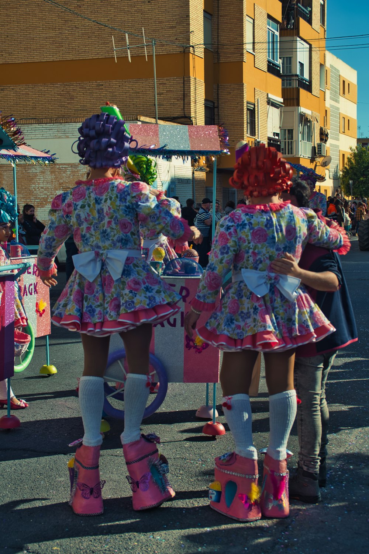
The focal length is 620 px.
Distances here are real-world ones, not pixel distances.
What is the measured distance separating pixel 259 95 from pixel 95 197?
26.3 m

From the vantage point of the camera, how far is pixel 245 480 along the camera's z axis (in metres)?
3.25

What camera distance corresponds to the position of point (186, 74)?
73.7 ft

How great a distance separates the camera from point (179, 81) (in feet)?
73.7

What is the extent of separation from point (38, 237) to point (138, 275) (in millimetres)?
11162

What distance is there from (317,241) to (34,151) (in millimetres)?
5492

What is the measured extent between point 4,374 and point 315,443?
2261mm

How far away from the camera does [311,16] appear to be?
36250mm

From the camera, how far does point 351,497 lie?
3.54m

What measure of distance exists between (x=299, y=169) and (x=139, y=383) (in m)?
15.4

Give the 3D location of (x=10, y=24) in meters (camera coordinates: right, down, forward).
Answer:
(-6.58, -9.57, 23.28)

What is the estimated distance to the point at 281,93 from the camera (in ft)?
105

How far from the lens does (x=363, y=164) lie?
160 ft

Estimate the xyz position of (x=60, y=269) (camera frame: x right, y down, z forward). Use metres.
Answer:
(-3.41, -0.21, 16.89)

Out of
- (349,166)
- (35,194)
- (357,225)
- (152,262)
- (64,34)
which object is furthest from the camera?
(349,166)

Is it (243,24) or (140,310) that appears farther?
(243,24)

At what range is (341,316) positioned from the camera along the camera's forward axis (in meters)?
3.57

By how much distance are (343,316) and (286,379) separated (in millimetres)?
592

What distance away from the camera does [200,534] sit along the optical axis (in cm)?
315

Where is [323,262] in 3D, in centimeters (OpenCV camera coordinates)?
(78, -8, 345)

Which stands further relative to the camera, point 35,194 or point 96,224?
point 35,194

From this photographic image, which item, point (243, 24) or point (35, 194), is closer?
point (35, 194)

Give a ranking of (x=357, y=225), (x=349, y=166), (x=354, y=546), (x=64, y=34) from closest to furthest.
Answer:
(x=354, y=546), (x=64, y=34), (x=357, y=225), (x=349, y=166)
